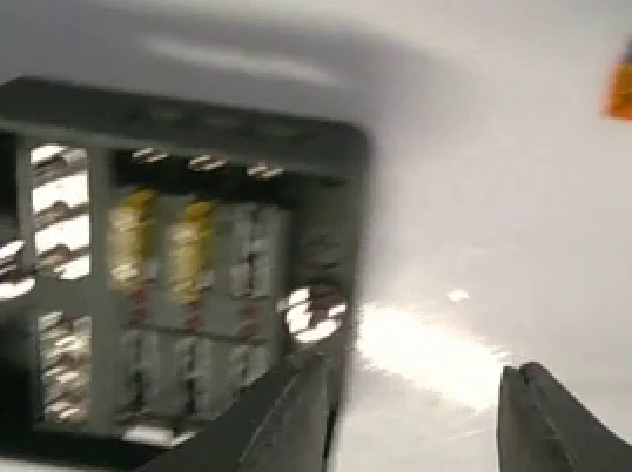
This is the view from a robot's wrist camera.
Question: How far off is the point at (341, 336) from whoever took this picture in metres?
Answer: 0.220 m.

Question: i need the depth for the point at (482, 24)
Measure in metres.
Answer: 0.199 m.

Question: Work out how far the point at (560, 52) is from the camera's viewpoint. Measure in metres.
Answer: 0.198 m.

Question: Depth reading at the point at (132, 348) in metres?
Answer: 0.218 m.

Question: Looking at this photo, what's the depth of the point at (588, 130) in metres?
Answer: 0.204 m.

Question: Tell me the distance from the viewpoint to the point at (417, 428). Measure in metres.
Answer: 0.245 m.

